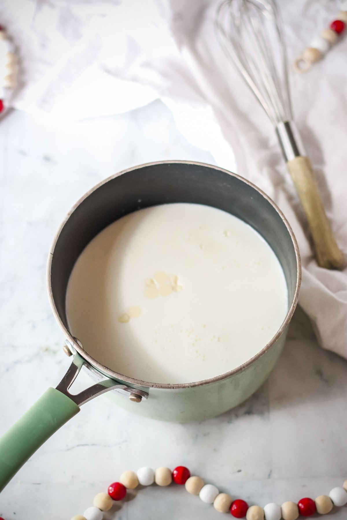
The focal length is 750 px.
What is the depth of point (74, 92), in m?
0.602
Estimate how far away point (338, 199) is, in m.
0.549
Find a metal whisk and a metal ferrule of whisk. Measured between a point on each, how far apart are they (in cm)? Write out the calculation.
Metal whisk: at (273, 93), depth ≈ 57.5 cm
Metal ferrule of whisk: at (289, 140), depth ≈ 54.4 cm
Offset in the image plane ≈ 4.2 cm
Depth offset = 57.5 − 54.4 = 3.1 cm
Distance = √(offset in the image plane² + depth offset²) = √(4.2² + 3.1²) = 5.2 cm
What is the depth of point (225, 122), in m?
0.566
